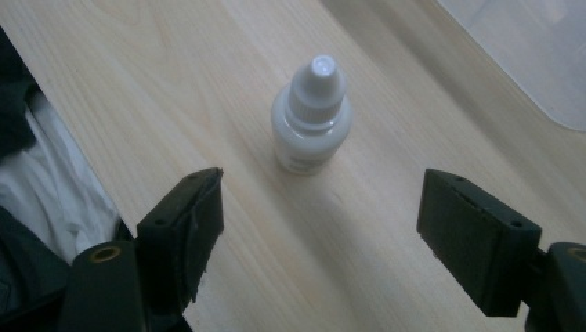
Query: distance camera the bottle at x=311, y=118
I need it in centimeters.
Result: About 9.3 centimeters.
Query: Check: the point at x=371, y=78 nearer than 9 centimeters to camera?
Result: No.
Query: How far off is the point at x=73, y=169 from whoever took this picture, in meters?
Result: About 0.232 meters.
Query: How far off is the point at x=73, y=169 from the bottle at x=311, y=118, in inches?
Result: About 8.8 inches.
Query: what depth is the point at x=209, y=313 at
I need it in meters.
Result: About 0.143 meters.
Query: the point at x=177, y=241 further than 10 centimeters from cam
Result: No.
